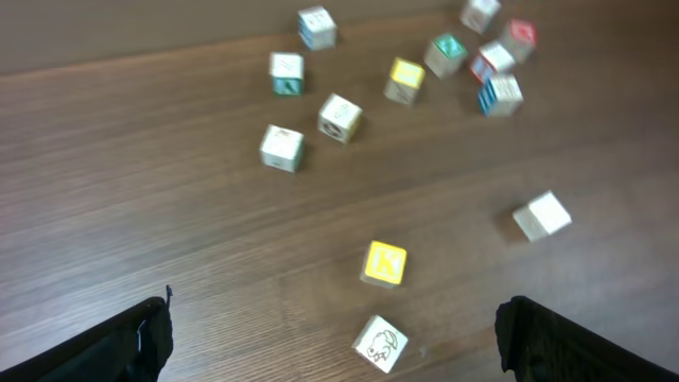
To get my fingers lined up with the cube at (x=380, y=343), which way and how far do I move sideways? 3.1 centimeters to the right to line up with the cube at (x=380, y=343).
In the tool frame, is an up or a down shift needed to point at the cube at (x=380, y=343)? In the gripper frame, pointing straight at the cube at (x=380, y=343) requires the gripper to move down.
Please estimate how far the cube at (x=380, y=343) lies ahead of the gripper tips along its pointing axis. 11.0 centimeters ahead.
